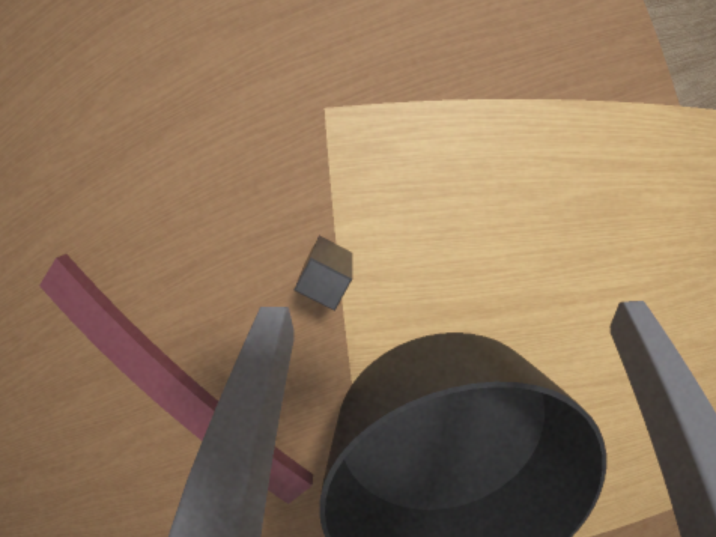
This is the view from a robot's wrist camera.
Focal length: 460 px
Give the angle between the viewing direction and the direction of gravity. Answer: 14°
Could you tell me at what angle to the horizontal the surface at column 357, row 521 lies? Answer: 84°
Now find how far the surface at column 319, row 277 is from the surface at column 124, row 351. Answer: 0.133 m
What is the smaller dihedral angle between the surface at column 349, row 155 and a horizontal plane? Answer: 0°
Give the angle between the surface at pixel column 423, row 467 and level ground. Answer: 0°
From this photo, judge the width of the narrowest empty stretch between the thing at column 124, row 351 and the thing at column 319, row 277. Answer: 0.097 m
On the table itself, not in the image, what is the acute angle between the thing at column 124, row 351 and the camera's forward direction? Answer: 42°
